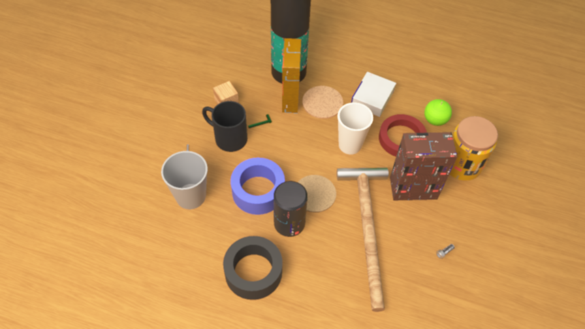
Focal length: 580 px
Straight-line distance, the point at (298, 43) to the mug at (228, 118)?
It's about 0.23 m.
Give the depth of the mug at (228, 118) relative to the camera.
Close to 1.33 m.
How far does the camera sit from the cube at (225, 93)?
Around 1.36 m.
Report the depth value at the box at (374, 93).
The camera is 1.39 m from the box at (374, 93).
What's the depth of the point at (366, 86) in this frame?
That's 1.40 m.
What's the depth of the point at (201, 109) in this frame?
Estimated at 1.39 m.
From the camera, how far is the point at (584, 179)?
Close to 1.30 m.
